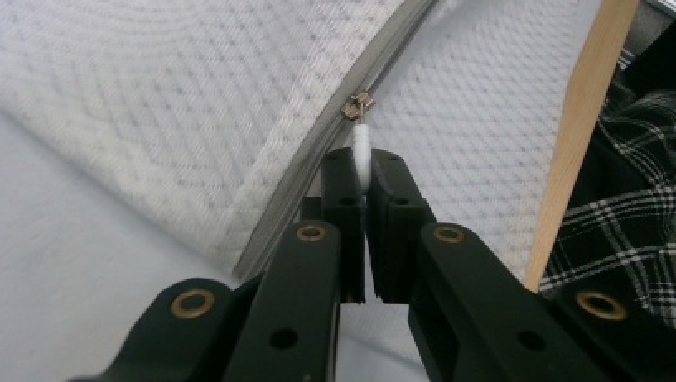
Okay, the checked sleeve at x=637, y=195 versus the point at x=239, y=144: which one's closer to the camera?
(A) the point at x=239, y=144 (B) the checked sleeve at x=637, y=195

(A) the point at x=239, y=144

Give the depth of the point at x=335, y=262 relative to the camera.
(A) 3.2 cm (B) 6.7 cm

(B) 6.7 cm

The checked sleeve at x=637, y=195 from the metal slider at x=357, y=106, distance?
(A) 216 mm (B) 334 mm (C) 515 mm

(A) 216 mm

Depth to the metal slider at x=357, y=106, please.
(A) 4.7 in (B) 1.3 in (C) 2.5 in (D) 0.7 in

(A) 4.7 in

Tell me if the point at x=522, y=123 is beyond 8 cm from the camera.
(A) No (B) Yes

(B) Yes

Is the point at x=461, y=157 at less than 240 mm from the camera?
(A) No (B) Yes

(B) Yes

